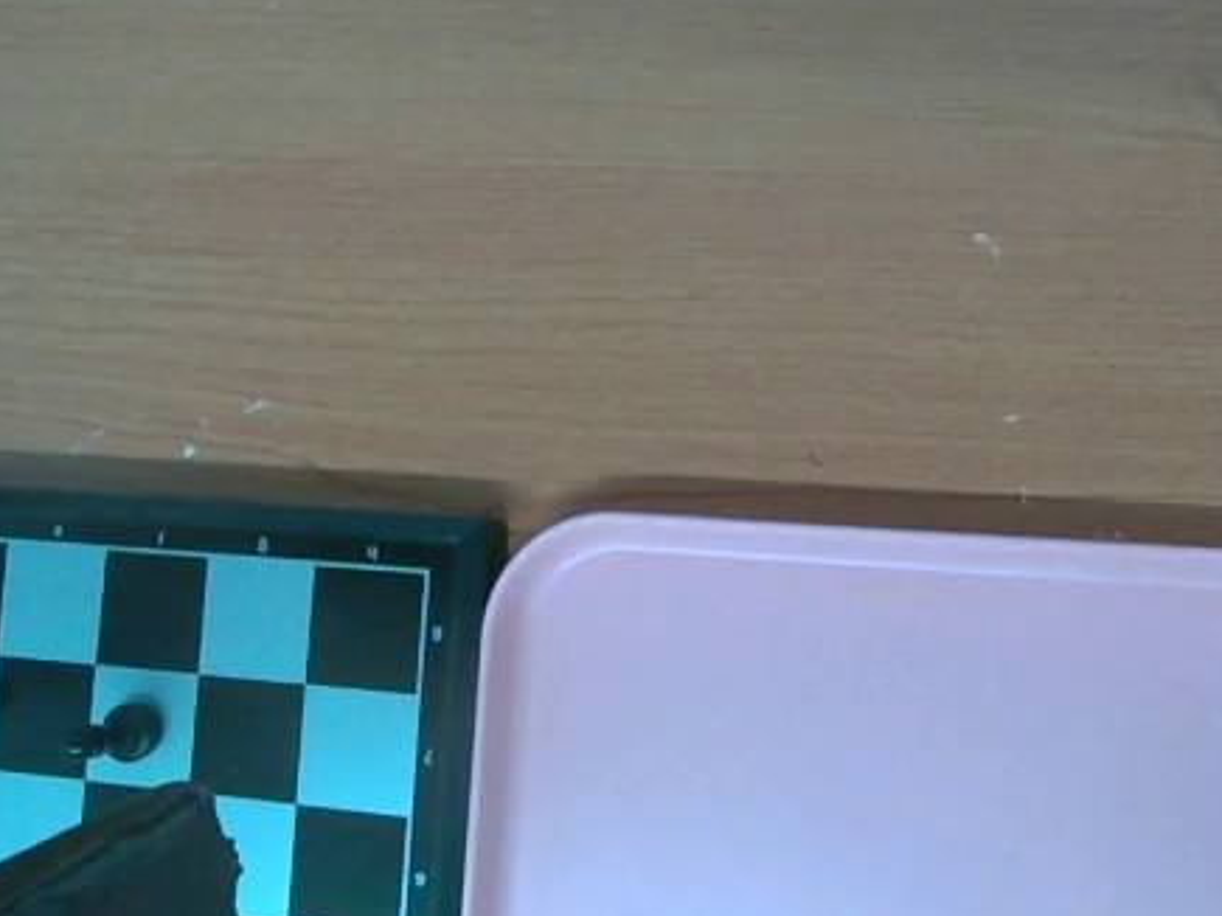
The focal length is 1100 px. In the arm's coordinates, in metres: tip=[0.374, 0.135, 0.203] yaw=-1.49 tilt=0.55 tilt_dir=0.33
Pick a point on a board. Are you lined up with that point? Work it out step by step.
Board: at (296, 642)
Where the gripper would land: (887, 672)
Error right in the picture: about -0.155 m
Error up in the picture: about 0.006 m
Picture right, in the arm's axes = (cos(yaw), sin(yaw)) = (cos(-1.49), sin(-1.49)) = (0.081, -0.997)
Picture up, in the arm's axes = (-sin(yaw), cos(yaw)) = (0.997, 0.081)
Move = error right * picture right + error up * picture up = -0.155 * (0.081, -0.997) + 0.006 * (0.997, 0.081) = (-0.007, 0.155) m
New position = tip + move = (0.374, 0.135) + (-0.007, 0.155) = (0.367, 0.290) m
Length of the move = sqrt((-0.007)^2 + 0.155^2) = 0.155 m
Lined up (within 0.02 m)? 0.155 >= 0.02, so no
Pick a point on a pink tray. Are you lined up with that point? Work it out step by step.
Pink tray: at (889, 844)
Where the gripper would land: (887, 672)
Error right in the picture: about 0.000 m
Error up in the picture: about -0.044 m
Picture right, in the arm's axes = (cos(yaw), sin(yaw)) = (cos(-1.49), sin(-1.49)) = (0.081, -0.997)
Picture up, in the arm's axes = (-sin(yaw), cos(yaw)) = (0.997, 0.081)
Move = error right * picture right + error up * picture up = 0.000 * (0.081, -0.997) + (-0.044) * (0.997, 0.081) = (-0.044, -0.004) m
New position = tip + move = (0.374, 0.135) + (-0.044, -0.004) = (0.330, 0.131) m
Length of the move = sqrt((-0.044)^2 + (-0.004)^2) = 0.044 m
Lined up (within 0.02 m)? 0.044 >= 0.02, so no
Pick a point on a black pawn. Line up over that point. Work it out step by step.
Black pawn: at (127, 734)
Where the gripper would land: (887, 672)
Error right in the picture: about -0.200 m
Error up in the picture: about -0.019 m
Picture right, in the arm's axes = (cos(yaw), sin(yaw)) = (cos(-1.49), sin(-1.49)) = (0.081, -0.997)
Picture up, in the arm's axes = (-sin(yaw), cos(yaw)) = (0.997, 0.081)
Move = error right * picture right + error up * picture up = -0.200 * (0.081, -0.997) + (-0.019) * (0.997, 0.081) = (-0.035, 0.198) m
New position = tip + move = (0.374, 0.135) + (-0.035, 0.198) = (0.339, 0.333) m
Length of the move = sqrt((-0.035)^2 + 0.198^2) = 0.201 m
Already lined up (within 0.02 m)? 0.201 >= 0.02, so no
